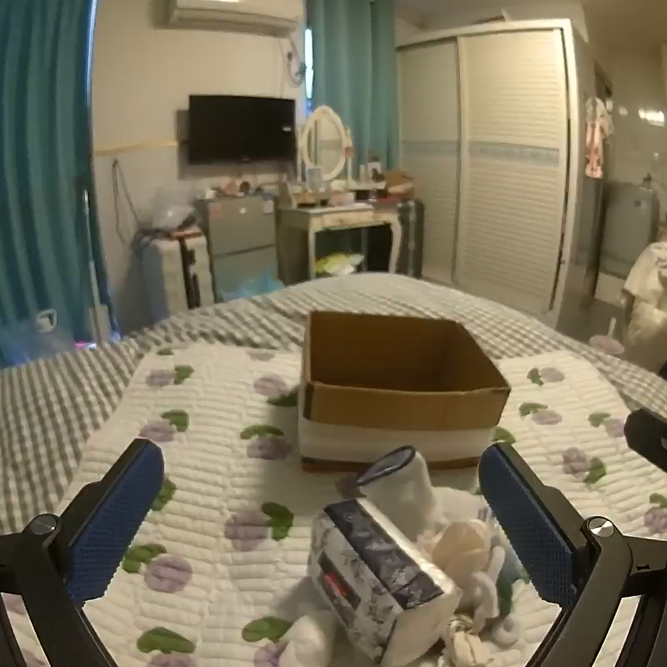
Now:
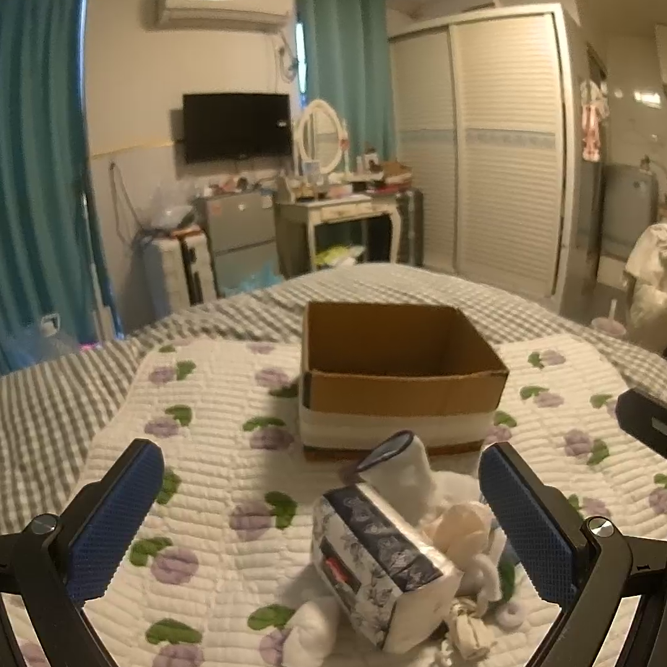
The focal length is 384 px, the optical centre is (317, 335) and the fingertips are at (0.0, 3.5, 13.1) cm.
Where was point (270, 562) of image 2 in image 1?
[265, 573]
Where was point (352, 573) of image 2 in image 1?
[352, 589]
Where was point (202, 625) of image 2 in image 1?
[194, 635]
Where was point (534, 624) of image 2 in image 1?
[529, 641]
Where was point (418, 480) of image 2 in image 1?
[418, 496]
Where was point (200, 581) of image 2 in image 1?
[193, 590]
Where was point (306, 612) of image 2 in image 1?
[303, 626]
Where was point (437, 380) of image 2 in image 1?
[439, 395]
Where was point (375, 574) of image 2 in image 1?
[376, 591]
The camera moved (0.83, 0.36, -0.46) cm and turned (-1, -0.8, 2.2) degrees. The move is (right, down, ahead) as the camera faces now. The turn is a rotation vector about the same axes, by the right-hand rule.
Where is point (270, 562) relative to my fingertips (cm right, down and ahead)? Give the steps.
Match in image 1: (265, 573)
Lens distortion: noticeable, but triangulation still works here
Without the rotation = (265, 573) rotated by (1, 0.8, -2.2) degrees = (280, 565)
Disparity in x = 280 − 270 = 10 px
Pixels from centre = 280 − 317 = -37 px
Depth = (focal length × move right − pixels from centre × move ahead) / disparity = (384 × 0.83 − (-37) × (-0.46)) / 10 = (318.72 − 17.02) / 10 = 301.7 / 10 = 30.2 cm
Right of the camera ≈ -4.3 cm
Down from the camera ≈ 20.5 cm
Offset = (right, down, depth) − fingertips = (-4.3, 20.5, 30.2) − (0.0, 3.5, 13.1) = (-4.3, 17.0, 17.1) cm
If I closed now, would that point be between the fingertips? no
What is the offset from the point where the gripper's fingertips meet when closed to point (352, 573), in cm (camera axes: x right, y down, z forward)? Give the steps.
Match in image 1: (352, 589)
Lens distortion: too large to triangulate
Estimated depth ≈ 21.5 cm
Right of the camera ≈ 2.3 cm
Down from the camera ≈ 15.5 cm
Offset = (right, down, depth) − fingertips = (2.3, 15.5, 21.5) − (0.0, 3.5, 13.1) = (2.3, 12.0, 8.4) cm
If I closed now, would that point be between the fingertips? no
